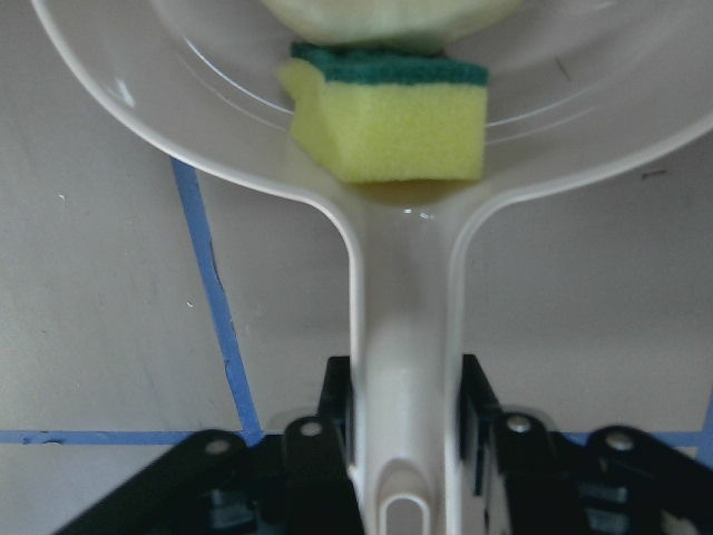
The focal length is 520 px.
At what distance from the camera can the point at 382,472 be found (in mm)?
151

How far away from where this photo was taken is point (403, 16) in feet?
0.502

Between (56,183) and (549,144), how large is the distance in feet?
0.701

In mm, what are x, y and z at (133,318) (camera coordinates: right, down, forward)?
(-119, 27, 267)

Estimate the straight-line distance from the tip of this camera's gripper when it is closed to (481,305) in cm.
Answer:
9.6

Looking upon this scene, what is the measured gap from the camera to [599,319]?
0.240 metres

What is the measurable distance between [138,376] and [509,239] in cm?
20.6

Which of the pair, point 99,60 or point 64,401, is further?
point 64,401

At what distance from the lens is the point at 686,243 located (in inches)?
8.68

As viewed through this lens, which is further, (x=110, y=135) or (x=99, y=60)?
(x=110, y=135)

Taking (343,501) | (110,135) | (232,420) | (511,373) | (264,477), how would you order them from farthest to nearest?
1. (232,420)
2. (511,373)
3. (110,135)
4. (264,477)
5. (343,501)

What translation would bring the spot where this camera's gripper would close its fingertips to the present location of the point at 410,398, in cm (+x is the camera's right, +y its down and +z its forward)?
(0.1, 0.0, -0.9)

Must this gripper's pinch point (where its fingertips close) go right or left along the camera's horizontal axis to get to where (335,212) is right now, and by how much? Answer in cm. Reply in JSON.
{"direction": "left", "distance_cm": 2.0}

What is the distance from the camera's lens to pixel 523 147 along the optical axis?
0.542 ft

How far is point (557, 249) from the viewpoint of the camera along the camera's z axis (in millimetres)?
228

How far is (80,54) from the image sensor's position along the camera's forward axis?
143mm

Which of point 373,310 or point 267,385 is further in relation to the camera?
point 267,385

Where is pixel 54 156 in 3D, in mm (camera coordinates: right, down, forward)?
(-140, -49, 233)

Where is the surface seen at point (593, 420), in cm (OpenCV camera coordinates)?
(11.5, 7.9, 26.4)

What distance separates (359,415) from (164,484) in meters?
0.067

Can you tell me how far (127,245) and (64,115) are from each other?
0.206 feet

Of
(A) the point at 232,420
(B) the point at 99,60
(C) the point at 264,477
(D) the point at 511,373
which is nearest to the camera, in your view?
(C) the point at 264,477

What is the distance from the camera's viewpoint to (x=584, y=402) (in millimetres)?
260

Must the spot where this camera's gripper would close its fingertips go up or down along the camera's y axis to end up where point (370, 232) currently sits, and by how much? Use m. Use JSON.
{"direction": "up", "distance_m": 0.048}

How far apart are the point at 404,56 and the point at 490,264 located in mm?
111

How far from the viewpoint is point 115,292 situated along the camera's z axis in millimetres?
261

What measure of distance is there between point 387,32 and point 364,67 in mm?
20
